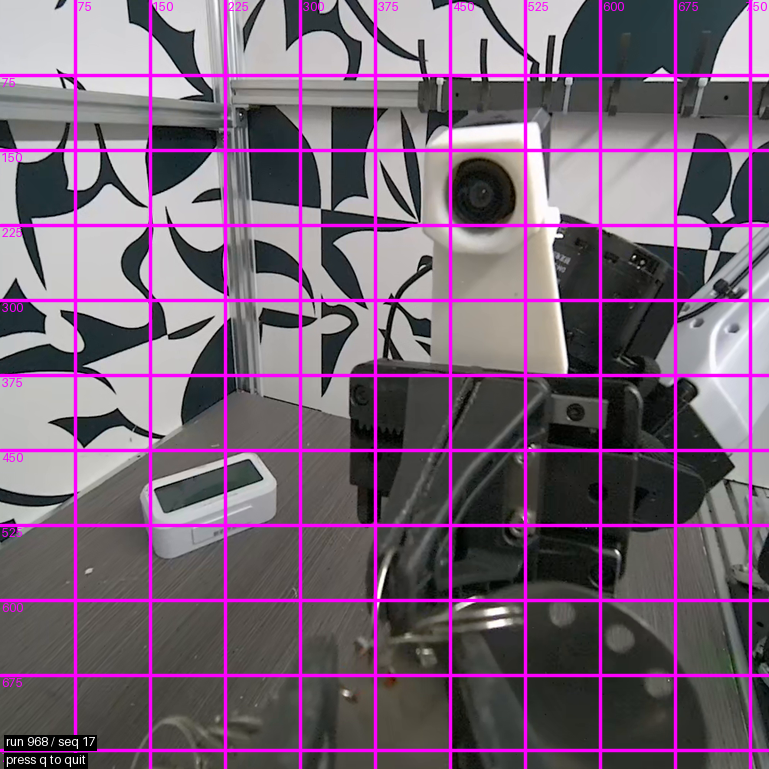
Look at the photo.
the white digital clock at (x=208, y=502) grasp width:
8.4cm.
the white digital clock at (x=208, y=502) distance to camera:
54.9cm.
